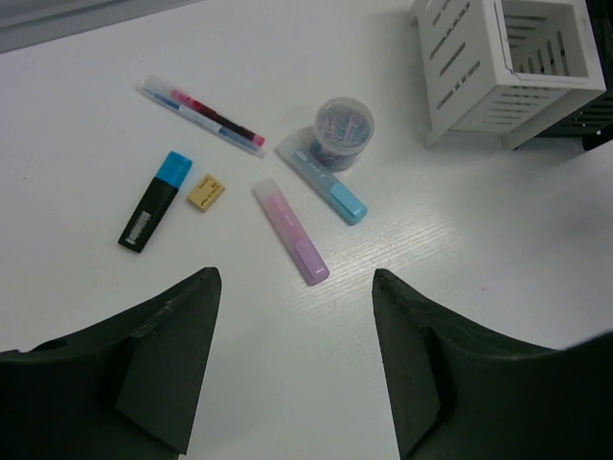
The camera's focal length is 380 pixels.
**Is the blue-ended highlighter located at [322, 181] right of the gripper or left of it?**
right

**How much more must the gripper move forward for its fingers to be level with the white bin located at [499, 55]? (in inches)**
9.1 in

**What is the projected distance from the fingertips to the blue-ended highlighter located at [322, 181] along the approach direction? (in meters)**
0.209 m

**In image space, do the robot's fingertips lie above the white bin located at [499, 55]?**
no

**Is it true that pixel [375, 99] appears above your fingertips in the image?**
yes

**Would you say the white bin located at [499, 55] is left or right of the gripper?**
right

